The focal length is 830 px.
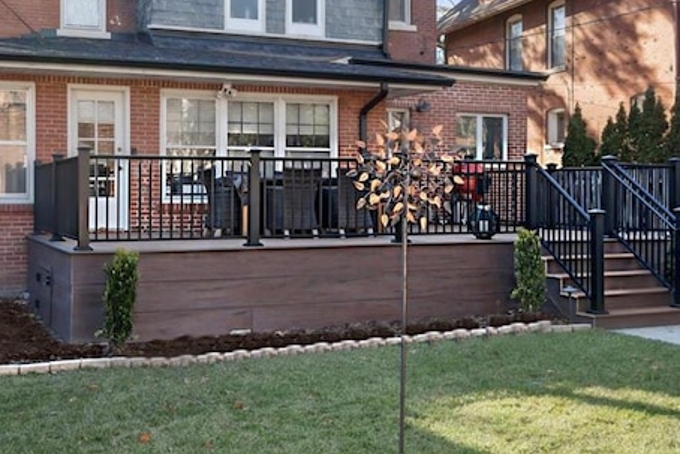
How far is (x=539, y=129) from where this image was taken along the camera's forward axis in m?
23.4

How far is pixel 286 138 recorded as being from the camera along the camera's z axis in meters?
12.9

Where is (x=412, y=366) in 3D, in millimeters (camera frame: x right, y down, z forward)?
(557, 1116, 6988)

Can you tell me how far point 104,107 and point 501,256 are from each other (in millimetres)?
5764

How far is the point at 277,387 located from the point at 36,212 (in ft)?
18.6

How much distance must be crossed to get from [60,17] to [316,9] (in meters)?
4.44

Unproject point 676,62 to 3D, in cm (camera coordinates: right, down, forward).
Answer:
(712, -360, 1880)

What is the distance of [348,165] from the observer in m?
9.36

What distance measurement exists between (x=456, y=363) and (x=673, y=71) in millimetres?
13997

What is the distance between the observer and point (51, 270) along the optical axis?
28.9ft

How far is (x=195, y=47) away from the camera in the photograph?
1296cm

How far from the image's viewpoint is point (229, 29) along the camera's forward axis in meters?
13.6

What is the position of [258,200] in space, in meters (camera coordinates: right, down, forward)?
(-0.86, -0.29, 8.53)

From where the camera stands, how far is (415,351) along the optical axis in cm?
767

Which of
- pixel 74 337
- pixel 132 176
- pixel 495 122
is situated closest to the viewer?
pixel 74 337

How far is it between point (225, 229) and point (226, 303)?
2.88 ft

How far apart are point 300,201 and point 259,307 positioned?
1351 mm

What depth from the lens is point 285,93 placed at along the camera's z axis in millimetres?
12628

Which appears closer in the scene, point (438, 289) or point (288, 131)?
point (438, 289)

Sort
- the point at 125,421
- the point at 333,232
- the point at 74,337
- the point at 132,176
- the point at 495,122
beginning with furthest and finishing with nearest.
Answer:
the point at 495,122
the point at 132,176
the point at 333,232
the point at 74,337
the point at 125,421

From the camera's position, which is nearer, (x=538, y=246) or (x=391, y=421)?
(x=391, y=421)

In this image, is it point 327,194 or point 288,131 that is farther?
point 288,131

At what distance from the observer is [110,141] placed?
11494 mm
